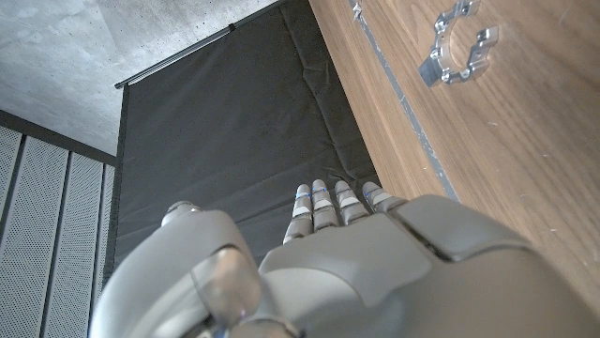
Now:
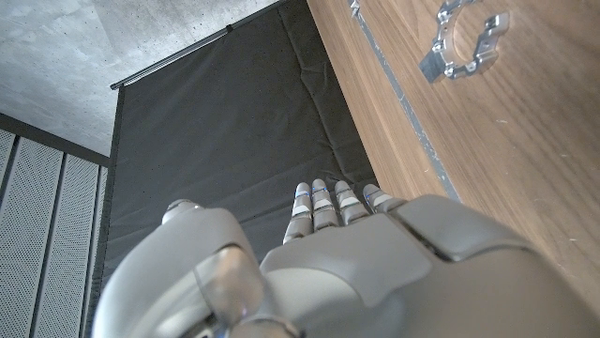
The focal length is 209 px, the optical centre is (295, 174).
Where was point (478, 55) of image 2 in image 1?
[471, 64]
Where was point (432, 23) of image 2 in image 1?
[430, 30]
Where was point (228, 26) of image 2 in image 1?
[230, 25]
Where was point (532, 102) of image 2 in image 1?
[519, 107]
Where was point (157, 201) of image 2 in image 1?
[164, 198]
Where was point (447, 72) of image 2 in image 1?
[444, 78]
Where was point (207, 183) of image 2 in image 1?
[213, 181]
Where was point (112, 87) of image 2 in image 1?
[116, 86]
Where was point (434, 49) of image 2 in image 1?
[432, 55]
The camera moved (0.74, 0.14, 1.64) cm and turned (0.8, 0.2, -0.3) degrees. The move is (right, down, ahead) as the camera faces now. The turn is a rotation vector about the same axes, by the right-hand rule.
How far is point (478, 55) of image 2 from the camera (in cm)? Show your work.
Same point in image 1: (471, 64)
Lens distortion: small, but non-square pixels can throw off triangulation
Depth by eye: about 14.8 cm
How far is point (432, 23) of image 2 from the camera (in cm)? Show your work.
Same point in image 1: (430, 30)
Lens distortion: small, but non-square pixels can throw off triangulation
Depth by eye: about 19.8 cm
